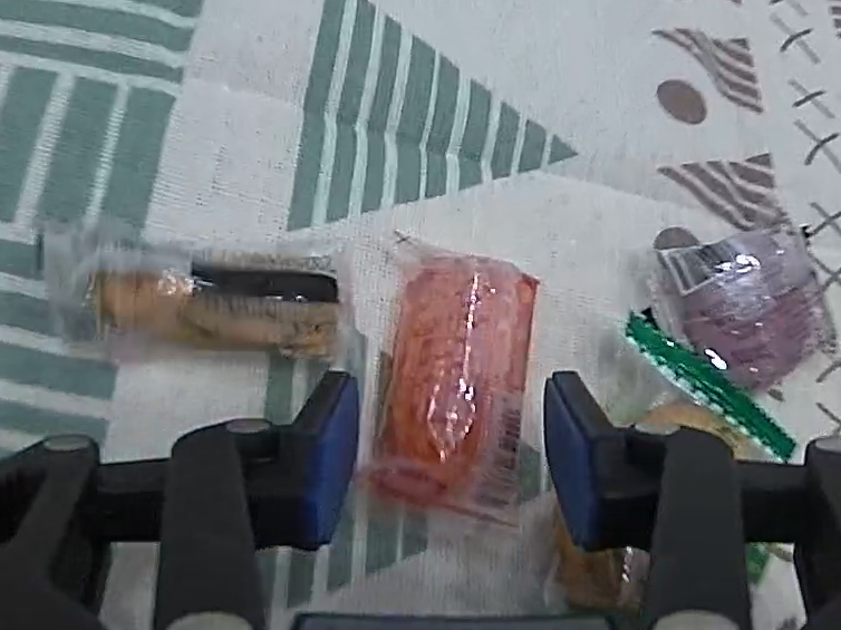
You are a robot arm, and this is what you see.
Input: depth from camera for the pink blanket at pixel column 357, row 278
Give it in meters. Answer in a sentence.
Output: No pink blanket in view, so I can't say.
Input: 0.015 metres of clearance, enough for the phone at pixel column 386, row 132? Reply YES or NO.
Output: I don't see the phone anywhere in the frame.
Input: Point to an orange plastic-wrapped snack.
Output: column 457, row 359
